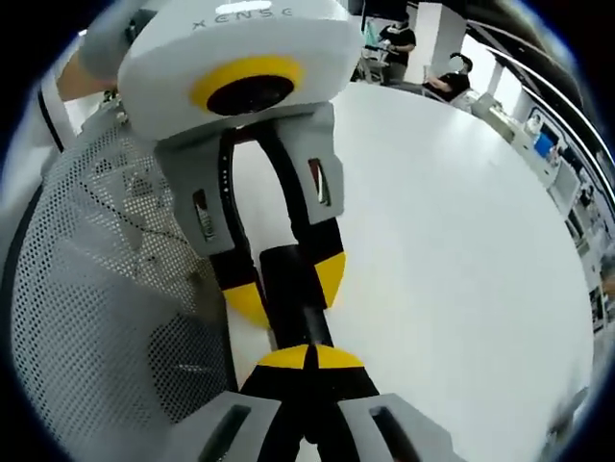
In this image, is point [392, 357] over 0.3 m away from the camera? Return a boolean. False
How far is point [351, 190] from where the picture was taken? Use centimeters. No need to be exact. Around 22 cm.
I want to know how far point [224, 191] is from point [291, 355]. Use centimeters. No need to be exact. Around 9 cm.
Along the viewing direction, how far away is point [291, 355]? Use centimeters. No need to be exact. Around 9 cm.
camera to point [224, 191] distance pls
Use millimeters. Around 97 mm.
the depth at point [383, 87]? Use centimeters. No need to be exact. Around 53 cm.
